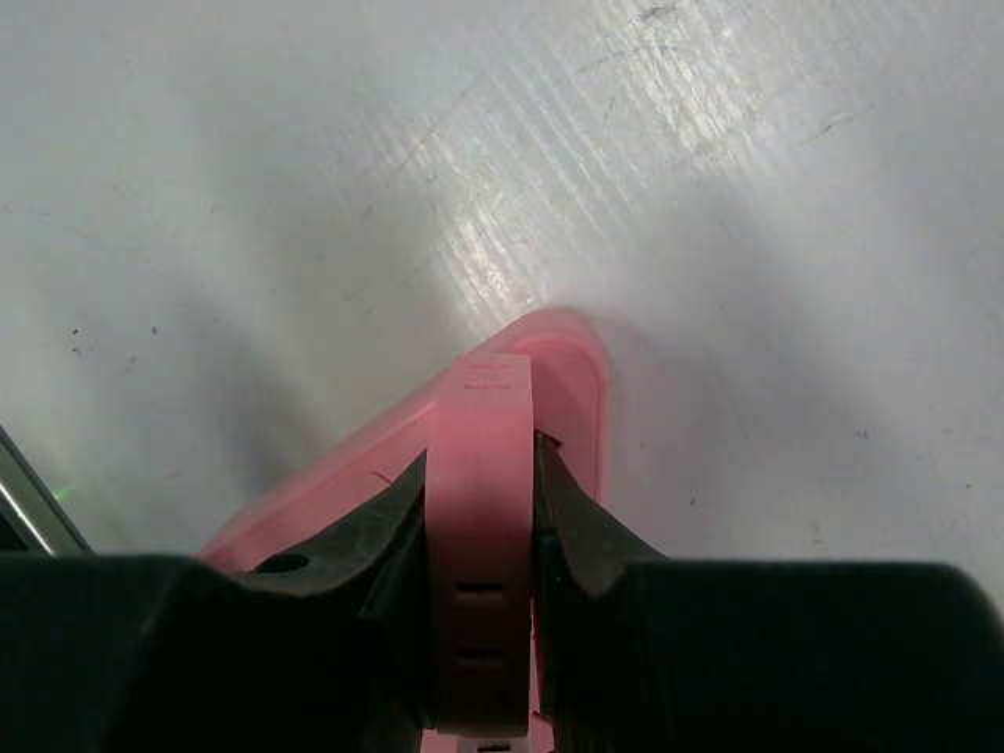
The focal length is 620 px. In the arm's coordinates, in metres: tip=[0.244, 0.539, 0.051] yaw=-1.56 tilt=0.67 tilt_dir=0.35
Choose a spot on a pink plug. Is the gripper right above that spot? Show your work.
Pink plug: pixel (480, 534)
Going straight down, the gripper lands at: (528, 407)
Gap right in the picture ≈ 0.013 m, after correcting for the viewing angle (in raw pixels, the point is left of the landing spot)
Gap up in the picture ≈ 0.005 m, after correcting for the viewing angle (in raw pixels, the point is below the landing spot)
Picture right, in the arm's axes = (cos(yaw), sin(yaw)) = (cos(-1.56), sin(-1.56)) = (0.011, -1.000)
Picture up, in the arm's axes = (-sin(yaw), cos(yaw)) = (1.000, 0.011)
Move = gap right × picture right + gap up × picture up = 0.013 × (0.011, -1.000) + 0.005 × (1.000, 0.011) = (0.005, -0.013) m
Goal = tip + move = (0.244, 0.539) + (0.005, -0.013) = (0.249, 0.526) m
Distance to move = √(0.005² + (-0.013)²) = 0.014 m
Lined up (within 0.02 m)? 0.014 < 0.02, so yes
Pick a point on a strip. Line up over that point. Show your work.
Strip: pixel (578, 369)
Going straight down, the gripper lands at: (528, 407)
Gap right in the picture ≈ 0.018 m
Gap up in the picture ≈ 0.019 m
Picture right, in the arm's axes = (cos(yaw), sin(yaw)) = (cos(-1.56), sin(-1.56)) = (0.011, -1.000)
Picture up, in the arm's axes = (-sin(yaw), cos(yaw)) = (1.000, 0.011)
Move = gap right × picture right + gap up × picture up = 0.018 × (0.011, -1.000) + 0.019 × (1.000, 0.011) = (0.019, -0.018) m
Goal = tip + move = (0.244, 0.539) + (0.019, -0.018) = (0.263, 0.521) m
Distance to move = √(0.019² + (-0.018)²) = 0.026 m
Lined up already (within 0.02 m)? 0.026 ≥ 0.02, so no
